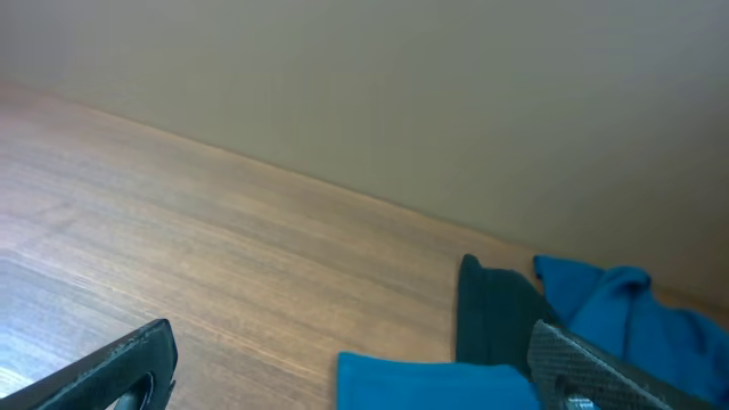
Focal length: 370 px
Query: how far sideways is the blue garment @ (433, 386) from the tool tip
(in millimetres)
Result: 58 millimetres right.
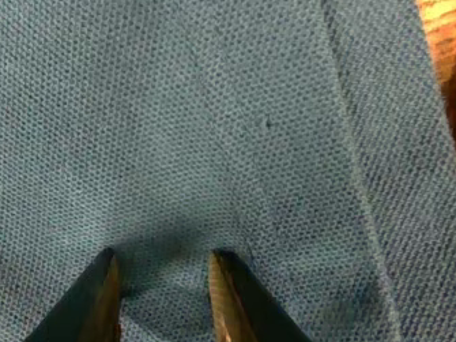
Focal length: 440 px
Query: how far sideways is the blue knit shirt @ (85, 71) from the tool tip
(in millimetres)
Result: 16 millimetres left.
